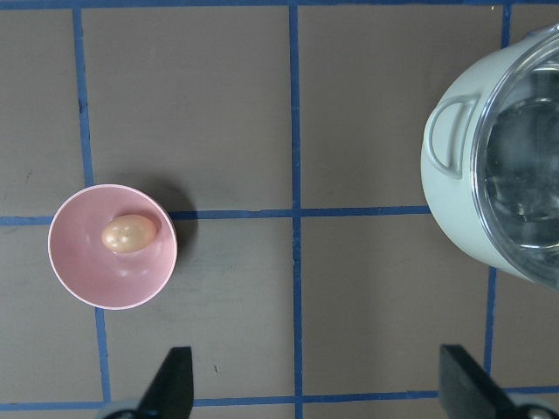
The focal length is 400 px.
sideways and up-down TCP shift to the egg ... 179 mm left / 3 mm up
the egg along-axis distance ahead of gripper ... 281 mm
